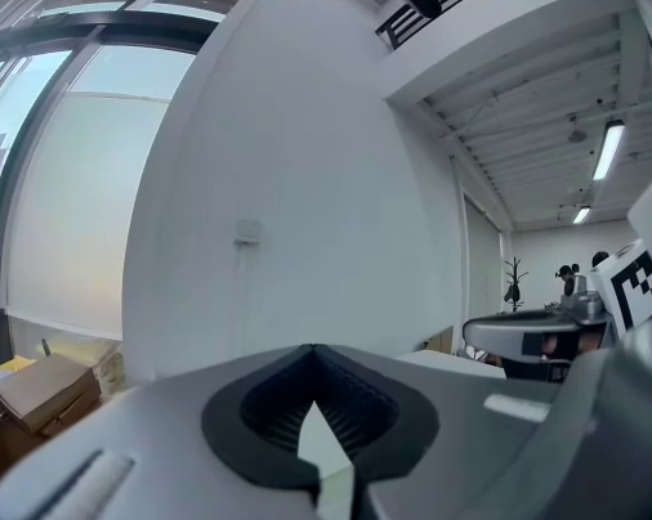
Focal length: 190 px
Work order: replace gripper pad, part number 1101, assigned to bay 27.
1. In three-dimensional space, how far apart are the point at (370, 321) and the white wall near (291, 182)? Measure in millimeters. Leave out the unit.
733
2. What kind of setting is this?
A bright indoor room with white walls
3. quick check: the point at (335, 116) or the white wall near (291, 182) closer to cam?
white wall near (291, 182)
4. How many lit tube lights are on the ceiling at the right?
There are two lit lights on the ceiling.
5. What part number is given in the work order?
The part number is 1101.
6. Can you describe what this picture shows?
A wide-angle view over a grey gripper with a black-rimmed opening shows a bright white room with tall windows on the left, cardboard boxes below them, and ceiling lights on the right.
